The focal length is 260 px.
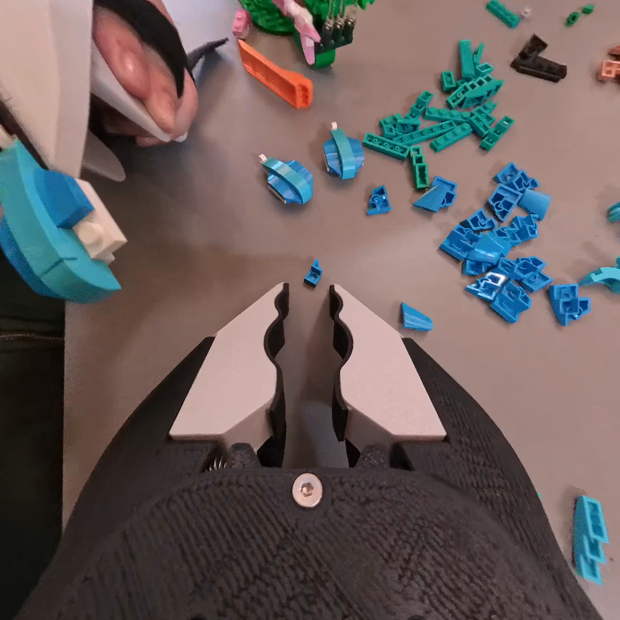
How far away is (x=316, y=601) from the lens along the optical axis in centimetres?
3.8

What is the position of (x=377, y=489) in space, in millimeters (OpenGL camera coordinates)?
(13, -35, -50)

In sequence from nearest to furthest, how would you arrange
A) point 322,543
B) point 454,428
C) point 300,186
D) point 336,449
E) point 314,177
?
1. point 322,543
2. point 454,428
3. point 336,449
4. point 300,186
5. point 314,177

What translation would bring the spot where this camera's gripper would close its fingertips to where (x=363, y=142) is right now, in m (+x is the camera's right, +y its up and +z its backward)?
(0.038, 0.102, -0.027)

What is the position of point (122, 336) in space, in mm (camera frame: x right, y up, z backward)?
(-107, -15, -149)

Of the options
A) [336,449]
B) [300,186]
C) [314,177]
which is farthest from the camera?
[314,177]

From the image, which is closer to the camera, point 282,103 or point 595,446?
point 595,446

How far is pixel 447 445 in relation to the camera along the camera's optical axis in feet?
0.202

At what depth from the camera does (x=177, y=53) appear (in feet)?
0.382

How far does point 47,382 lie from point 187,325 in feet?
0.426

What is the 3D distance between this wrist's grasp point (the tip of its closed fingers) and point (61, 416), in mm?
205

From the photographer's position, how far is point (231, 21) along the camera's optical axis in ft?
0.717

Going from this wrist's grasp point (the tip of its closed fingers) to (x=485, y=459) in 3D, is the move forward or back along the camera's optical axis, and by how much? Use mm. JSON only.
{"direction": "back", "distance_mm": 95}

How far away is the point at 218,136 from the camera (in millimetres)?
187

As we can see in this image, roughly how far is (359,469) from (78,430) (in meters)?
0.156

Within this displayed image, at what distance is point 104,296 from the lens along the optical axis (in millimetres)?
65

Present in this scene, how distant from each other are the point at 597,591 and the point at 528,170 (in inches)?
9.20

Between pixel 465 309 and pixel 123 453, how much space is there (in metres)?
0.168

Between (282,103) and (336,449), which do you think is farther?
(282,103)

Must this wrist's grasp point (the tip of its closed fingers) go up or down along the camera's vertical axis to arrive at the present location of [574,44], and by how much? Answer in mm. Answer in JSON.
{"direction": "up", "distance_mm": 202}

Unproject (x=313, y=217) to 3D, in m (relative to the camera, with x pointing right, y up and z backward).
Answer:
(0.002, 0.060, -0.170)

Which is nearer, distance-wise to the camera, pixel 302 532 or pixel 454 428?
pixel 302 532

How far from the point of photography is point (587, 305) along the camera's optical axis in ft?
0.489

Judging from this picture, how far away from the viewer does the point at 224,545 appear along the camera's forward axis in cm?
4.3

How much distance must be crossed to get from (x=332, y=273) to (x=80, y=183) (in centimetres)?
12.0

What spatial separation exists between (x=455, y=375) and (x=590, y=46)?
298 millimetres

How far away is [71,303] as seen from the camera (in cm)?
15.3
